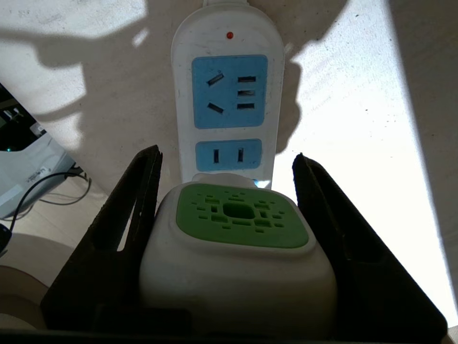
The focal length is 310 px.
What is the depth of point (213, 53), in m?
0.147
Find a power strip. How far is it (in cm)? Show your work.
Pixel: (228, 85)
Edge pixels: (174, 89), (281, 96)
Size in the image = sqrt((281 - 174)^2 + (96 - 89)^2) = 107 px
Actual size: about 5.4 cm
Distance from the camera = focal length * actual size / size in the image = 310 * 5.4 / 107 = 15.6 cm
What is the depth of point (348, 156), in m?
0.214
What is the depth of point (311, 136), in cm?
20.5
